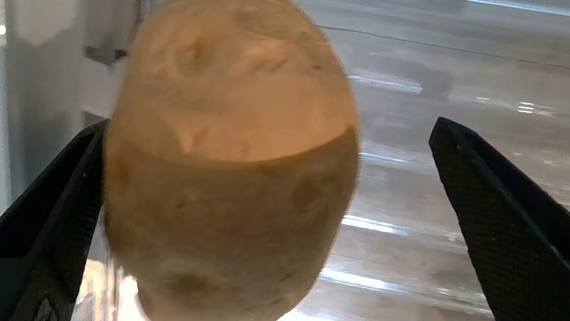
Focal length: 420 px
What's the depth of point x=465, y=0 in this frame? Tell me briefly.

Around 0.149 m.

Let me know the depth of point x=480, y=53. Tell me briefly.

Point x=480, y=53 sits about 0.158 m away.

Tell me the distance from the viewpoint to point x=487, y=57. Tell me briefly.

Point x=487, y=57 sits about 0.158 m away.

